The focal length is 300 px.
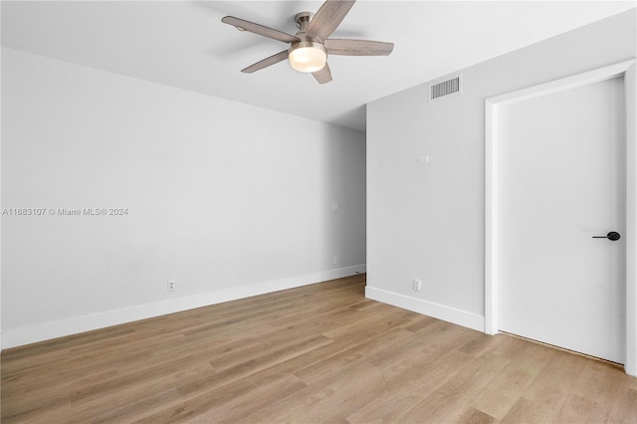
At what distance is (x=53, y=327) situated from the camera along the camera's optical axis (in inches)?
113

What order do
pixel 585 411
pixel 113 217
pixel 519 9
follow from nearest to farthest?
1. pixel 585 411
2. pixel 519 9
3. pixel 113 217

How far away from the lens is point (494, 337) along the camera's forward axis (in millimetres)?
2820

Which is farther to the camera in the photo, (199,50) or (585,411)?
(199,50)

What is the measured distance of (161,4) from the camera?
212 centimetres

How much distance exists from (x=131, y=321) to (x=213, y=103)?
275 cm

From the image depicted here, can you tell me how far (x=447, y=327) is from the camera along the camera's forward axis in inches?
120

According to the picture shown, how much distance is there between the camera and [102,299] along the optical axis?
3135mm

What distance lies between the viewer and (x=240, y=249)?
4.17 metres

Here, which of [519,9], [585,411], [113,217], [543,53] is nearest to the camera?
[585,411]

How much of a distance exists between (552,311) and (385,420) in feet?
6.24

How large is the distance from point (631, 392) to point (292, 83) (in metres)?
3.83

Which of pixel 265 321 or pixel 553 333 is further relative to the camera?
pixel 265 321

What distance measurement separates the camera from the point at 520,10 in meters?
2.20

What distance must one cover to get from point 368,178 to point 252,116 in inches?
72.7

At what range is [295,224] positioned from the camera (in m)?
4.77

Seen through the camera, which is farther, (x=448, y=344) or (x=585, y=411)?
(x=448, y=344)

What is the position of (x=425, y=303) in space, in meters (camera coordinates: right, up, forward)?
(1.21, -1.03, 3.44)

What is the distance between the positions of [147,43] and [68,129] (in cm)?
123

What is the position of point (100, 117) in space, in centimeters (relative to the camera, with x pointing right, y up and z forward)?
(-226, 97, 313)

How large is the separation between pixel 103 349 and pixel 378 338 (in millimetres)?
2444

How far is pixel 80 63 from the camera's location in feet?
9.71

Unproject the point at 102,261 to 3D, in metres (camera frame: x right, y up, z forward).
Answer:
(-2.24, -0.51, 3.14)
